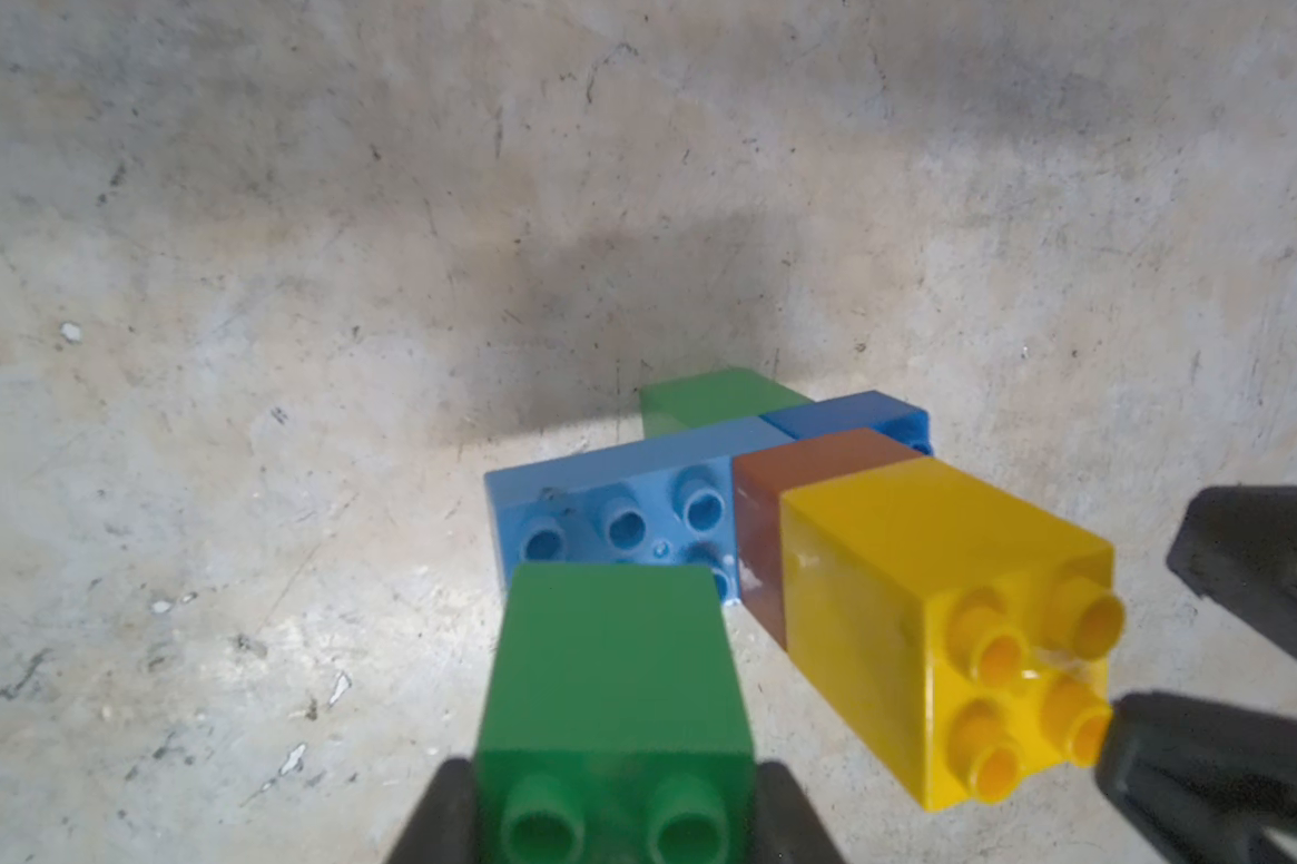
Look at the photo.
Prompt: If the aim is to nudge the green brick located at (613, 738) so it ends up further from the yellow brick located at (955, 612), should the gripper contact the green brick located at (613, 738) on its left or right side from the camera's perspective?
Response: right

Prompt: Drawing a vertical divider line midway between the green brick located at (613, 738) and the yellow brick located at (955, 612), which side of it is the green brick located at (613, 738) on, left or right?
Response: left

